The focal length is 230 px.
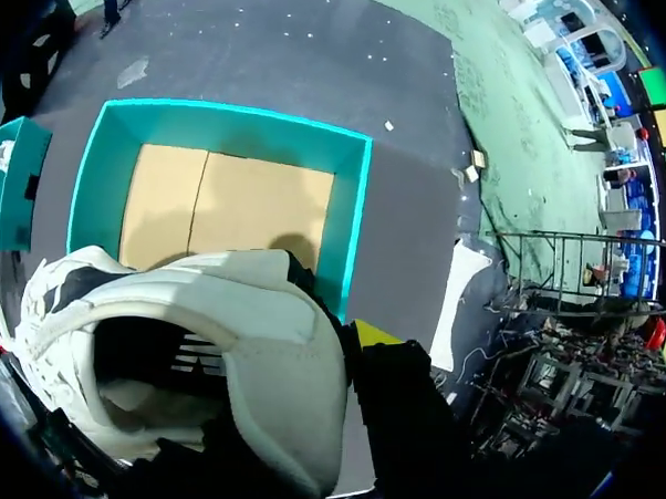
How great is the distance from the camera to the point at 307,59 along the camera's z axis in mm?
1102

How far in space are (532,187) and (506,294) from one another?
114.0 cm

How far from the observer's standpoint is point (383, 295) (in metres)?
0.41

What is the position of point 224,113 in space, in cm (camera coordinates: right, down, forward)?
(-12.1, -14.8, 20.7)

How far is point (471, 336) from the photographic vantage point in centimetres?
148.6

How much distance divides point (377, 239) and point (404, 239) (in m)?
0.05

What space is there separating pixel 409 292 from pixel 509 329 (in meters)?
2.00

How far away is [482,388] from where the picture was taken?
1565mm

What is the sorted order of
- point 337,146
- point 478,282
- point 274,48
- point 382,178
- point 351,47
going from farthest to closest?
point 478,282 > point 351,47 > point 274,48 > point 382,178 > point 337,146

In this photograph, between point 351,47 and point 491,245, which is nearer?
point 351,47

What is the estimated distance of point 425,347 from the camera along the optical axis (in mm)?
445

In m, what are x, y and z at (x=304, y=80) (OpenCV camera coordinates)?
(-0.169, -0.990, 1.112)

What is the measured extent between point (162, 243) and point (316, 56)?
4.815 ft

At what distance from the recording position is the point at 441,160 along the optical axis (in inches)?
54.25

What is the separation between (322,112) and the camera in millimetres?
1157

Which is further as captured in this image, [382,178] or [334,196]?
[382,178]

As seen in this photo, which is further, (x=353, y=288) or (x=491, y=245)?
(x=491, y=245)

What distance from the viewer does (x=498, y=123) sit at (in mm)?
1513

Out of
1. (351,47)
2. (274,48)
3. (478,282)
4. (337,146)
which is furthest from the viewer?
(478,282)

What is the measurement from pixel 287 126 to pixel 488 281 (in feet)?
5.98

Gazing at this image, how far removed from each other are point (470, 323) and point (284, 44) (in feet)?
7.67

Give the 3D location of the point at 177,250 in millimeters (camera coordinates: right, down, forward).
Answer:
(-245, 5, 312)

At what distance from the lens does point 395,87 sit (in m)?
1.27
